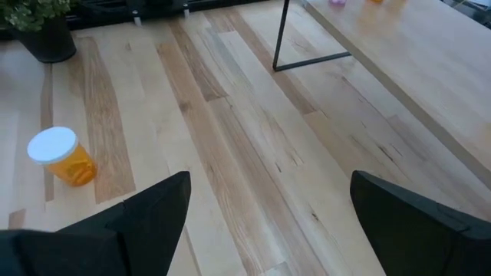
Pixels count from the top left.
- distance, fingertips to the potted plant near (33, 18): 42 cm
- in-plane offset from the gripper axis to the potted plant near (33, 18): 30 cm to the left, then 9 cm up
